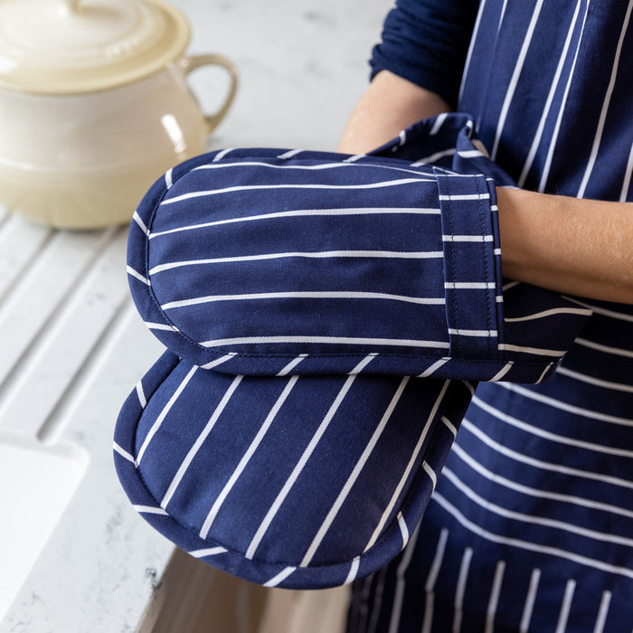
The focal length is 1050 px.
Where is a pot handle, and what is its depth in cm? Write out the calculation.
Pixel: (232, 88)
Endpoints: (206, 55), (223, 117)
Apparent size = sqrt((223 - 206)^2 + (117 - 55)^2) = 64 px
Physical size ≈ 4.8 cm
Distance from the camera = focal length * physical size / apparent size = 1050 * 4.8 / 64 = 78.8 cm
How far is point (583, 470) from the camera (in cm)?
69.4
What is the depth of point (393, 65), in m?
0.71
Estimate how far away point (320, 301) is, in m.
0.52
